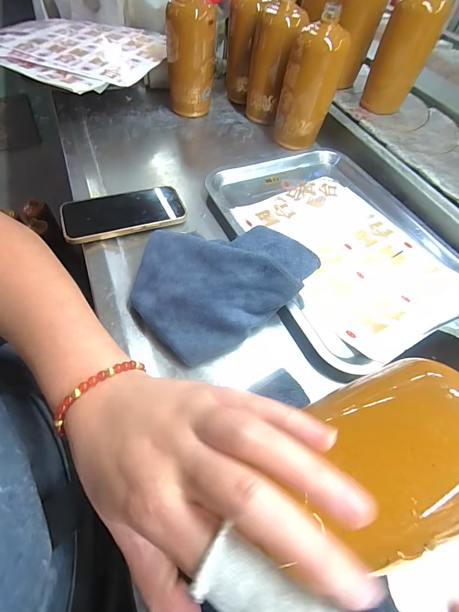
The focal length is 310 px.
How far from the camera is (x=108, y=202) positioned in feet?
1.342

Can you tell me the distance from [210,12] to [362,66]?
15.24 inches

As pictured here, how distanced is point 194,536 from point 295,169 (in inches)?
20.30

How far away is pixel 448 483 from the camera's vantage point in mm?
150

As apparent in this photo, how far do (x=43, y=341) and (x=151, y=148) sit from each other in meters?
0.427

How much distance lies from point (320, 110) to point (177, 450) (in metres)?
0.559

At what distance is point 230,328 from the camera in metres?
0.309

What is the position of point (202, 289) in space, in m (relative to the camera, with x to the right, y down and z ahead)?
(-0.028, -0.017, 0.309)

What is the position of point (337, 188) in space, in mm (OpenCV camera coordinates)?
(174, -192, 496)

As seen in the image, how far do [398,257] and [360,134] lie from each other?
0.808 feet

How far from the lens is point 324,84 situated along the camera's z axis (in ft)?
1.534

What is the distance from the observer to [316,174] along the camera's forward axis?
0.522 meters

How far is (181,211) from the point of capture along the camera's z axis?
0.415m

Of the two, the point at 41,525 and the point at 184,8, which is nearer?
the point at 41,525

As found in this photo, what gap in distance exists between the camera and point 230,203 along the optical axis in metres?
0.434

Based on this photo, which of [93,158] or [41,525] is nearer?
[41,525]

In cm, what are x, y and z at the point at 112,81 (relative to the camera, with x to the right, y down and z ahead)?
(-19.5, -37.2, 47.3)

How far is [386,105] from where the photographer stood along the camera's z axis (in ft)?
1.990

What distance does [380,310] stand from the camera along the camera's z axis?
37.1cm

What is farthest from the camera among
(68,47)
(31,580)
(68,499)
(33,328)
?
(68,47)

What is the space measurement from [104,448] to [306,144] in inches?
22.62

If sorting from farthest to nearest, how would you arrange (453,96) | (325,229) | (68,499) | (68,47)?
1. (453,96)
2. (68,47)
3. (325,229)
4. (68,499)

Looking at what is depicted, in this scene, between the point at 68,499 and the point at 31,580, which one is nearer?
the point at 31,580
